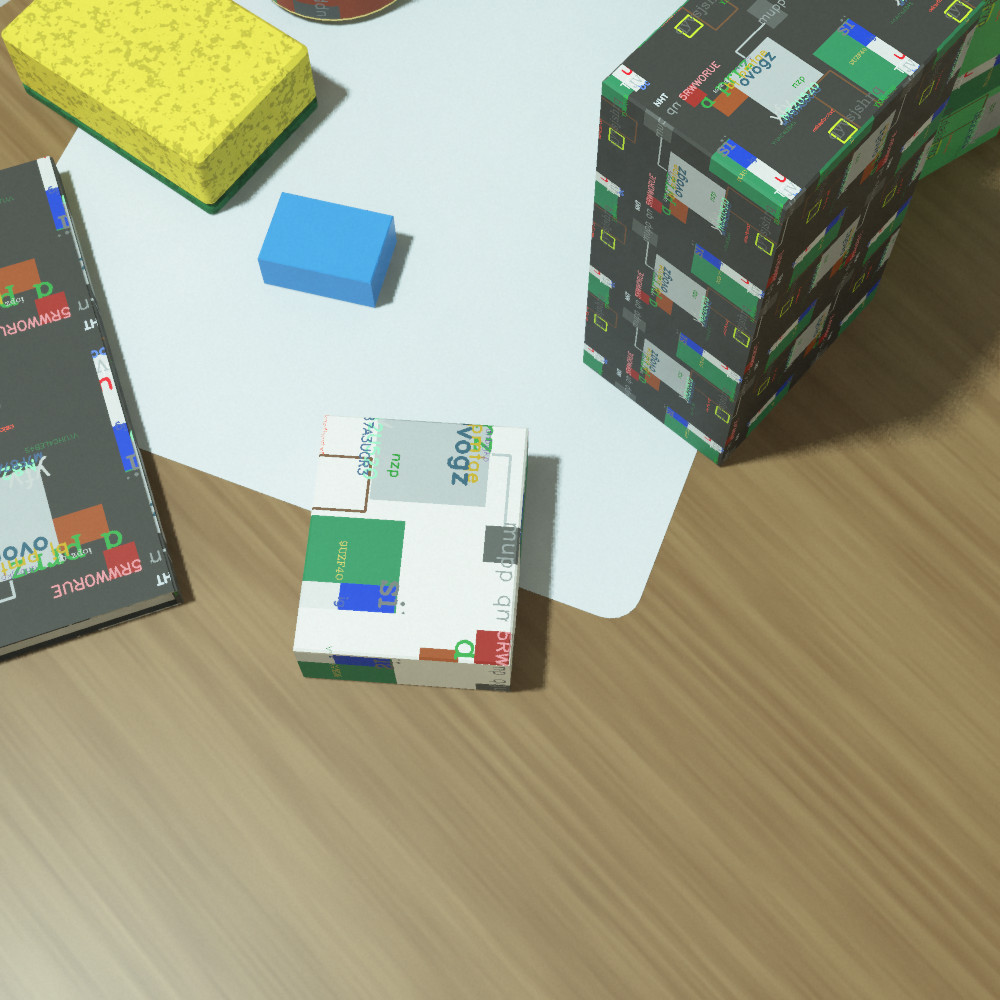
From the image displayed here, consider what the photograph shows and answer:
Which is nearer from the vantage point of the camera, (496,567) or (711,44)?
(711,44)

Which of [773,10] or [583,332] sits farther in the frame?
[583,332]

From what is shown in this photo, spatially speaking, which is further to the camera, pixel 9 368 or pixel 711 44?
pixel 9 368

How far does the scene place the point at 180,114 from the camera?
2.068 ft

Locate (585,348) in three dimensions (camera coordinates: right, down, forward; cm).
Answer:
(3.1, -5.6, 61.7)

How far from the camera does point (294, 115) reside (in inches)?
26.08

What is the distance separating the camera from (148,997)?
21.25 inches

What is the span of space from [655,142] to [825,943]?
261 millimetres

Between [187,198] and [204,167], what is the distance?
32mm

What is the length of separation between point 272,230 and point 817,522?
9.02 inches

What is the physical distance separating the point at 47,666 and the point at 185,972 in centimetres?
11.8

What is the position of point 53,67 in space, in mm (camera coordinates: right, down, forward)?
(-170, -165, 641)

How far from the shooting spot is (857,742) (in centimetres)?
57.0

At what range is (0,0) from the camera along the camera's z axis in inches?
72.55

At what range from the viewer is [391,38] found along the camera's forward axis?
2.260ft

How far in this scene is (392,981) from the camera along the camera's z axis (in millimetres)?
541

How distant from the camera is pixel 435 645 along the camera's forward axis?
1.815ft
